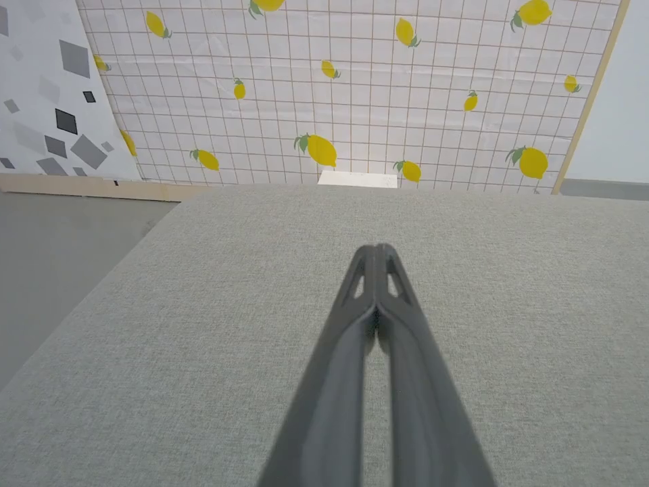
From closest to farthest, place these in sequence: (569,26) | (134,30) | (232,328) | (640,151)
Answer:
1. (232,328)
2. (569,26)
3. (134,30)
4. (640,151)

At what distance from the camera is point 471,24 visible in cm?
65.4

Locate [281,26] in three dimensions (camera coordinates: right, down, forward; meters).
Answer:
(-0.095, -0.482, 0.726)

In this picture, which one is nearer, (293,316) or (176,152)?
(293,316)

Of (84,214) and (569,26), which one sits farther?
(84,214)

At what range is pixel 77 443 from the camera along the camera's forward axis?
0.672 feet

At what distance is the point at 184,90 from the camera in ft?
2.798

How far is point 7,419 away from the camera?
22.8cm

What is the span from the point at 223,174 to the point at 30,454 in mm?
851

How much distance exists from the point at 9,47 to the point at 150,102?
0.362 metres

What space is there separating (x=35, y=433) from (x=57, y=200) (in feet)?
3.836

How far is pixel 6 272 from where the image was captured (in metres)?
0.866

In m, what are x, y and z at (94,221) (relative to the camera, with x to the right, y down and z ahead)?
(-0.663, -0.065, 1.024)

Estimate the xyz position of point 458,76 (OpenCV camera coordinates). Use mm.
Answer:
(308, -387, 719)

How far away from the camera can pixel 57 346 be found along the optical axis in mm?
271

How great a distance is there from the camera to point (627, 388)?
186 mm

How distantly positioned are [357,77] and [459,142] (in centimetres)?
30.2

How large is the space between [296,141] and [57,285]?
65.9 centimetres

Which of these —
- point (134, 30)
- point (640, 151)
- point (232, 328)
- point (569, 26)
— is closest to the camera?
point (232, 328)

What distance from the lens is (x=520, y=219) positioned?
1.124ft

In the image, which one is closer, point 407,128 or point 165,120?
point 407,128

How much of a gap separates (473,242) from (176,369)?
269 millimetres

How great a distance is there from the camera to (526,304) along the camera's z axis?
0.804 ft
